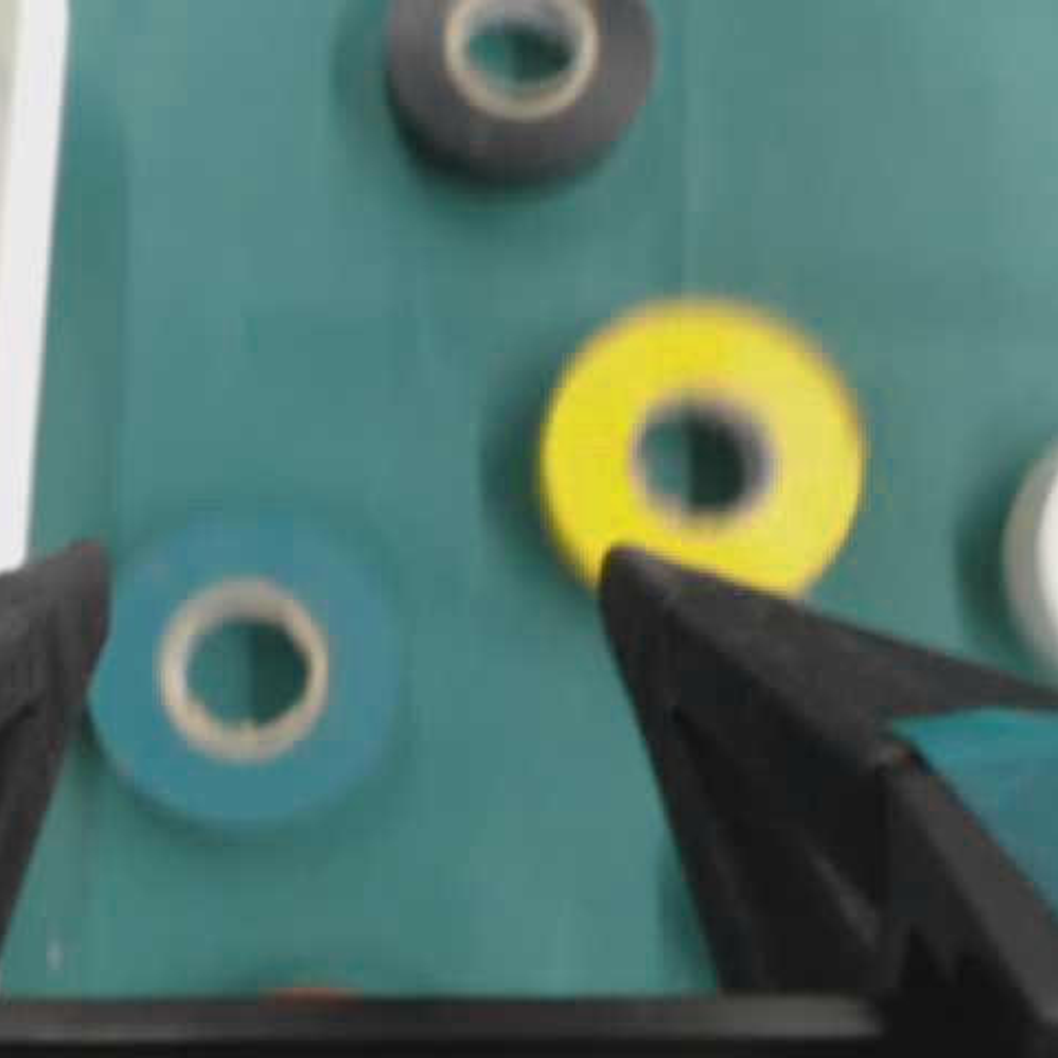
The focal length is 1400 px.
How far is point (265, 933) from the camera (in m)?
0.329
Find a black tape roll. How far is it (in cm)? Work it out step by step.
Position in the image: (536, 131)
Edges: (391, 90), (646, 90)
Size in the image = 646 - 391 = 255 px
Physical size: about 6.3 cm
Distance = focal length * physical size / size in the image = 1400 * 6.3 / 255 = 34.6 cm
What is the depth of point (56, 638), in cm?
14.5
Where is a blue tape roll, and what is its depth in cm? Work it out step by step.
Position in the image: (278, 560)
Edges: (214, 824), (284, 521)
Size in the image = sqrt((284 - 214)^2 + (824 - 521)^2) = 311 px
Physical size: about 7.3 cm
Distance = focal length * physical size / size in the image = 1400 * 7.3 / 311 = 32.9 cm
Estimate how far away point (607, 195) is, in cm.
35.9
